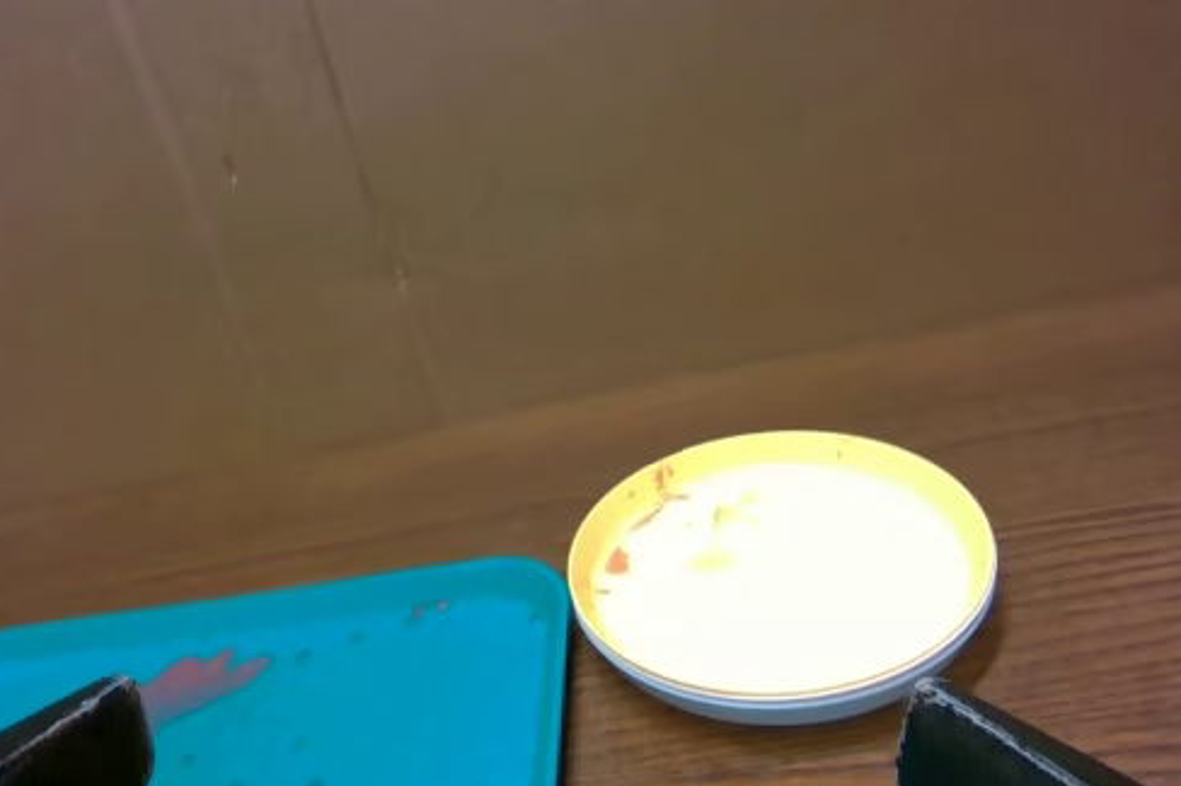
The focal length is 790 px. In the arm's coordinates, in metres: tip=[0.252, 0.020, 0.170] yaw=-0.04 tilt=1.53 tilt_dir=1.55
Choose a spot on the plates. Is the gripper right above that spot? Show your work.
Plates: at (782, 574)
Going straight down, the gripper lands: below the picture
Gap right in the picture ≈ 0.079 m
Gap up in the picture ≈ 0.229 m
Picture right, in the arm's axes = (cos(yaw), sin(yaw)) = (cos(-0.04), sin(-0.04)) = (0.999, -0.040)
Picture up, in the arm's axes = (-sin(yaw), cos(yaw)) = (0.040, 0.999)
Move = gap right × picture right + gap up × picture up = 0.079 × (0.999, -0.040) + 0.229 × (0.040, 0.999) = (0.088, 0.226) m
Target = tip + move = (0.252, 0.020) + (0.088, 0.226) = (0.340, 0.246) m
Length of the move = √(0.088² + 0.226²) = 0.243 m
Lined up (within 0.02 m)? 0.243 ≥ 0.02, so no
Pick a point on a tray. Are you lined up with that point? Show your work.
Tray: at (359, 702)
Going straight down, the gripper lands: below the picture
Gap right in the picture ≈ -0.127 m
Gap up in the picture ≈ 0.201 m
Picture right, in the arm's axes = (cos(yaw), sin(yaw)) = (cos(-0.04), sin(-0.04)) = (0.999, -0.040)
Picture up, in the arm's axes = (-sin(yaw), cos(yaw)) = (0.040, 0.999)
Move = gap right × picture right + gap up × picture up = -0.127 × (0.999, -0.040) + 0.201 × (0.040, 0.999) = (-0.119, 0.206) m
Target = tip + move = (0.252, 0.020) + (-0.119, 0.206) = (0.133, 0.226) m
Length of the move = √((-0.119)² + 0.206²) = 0.238 m
Lined up (within 0.02 m)? 0.238 ≥ 0.02, so no
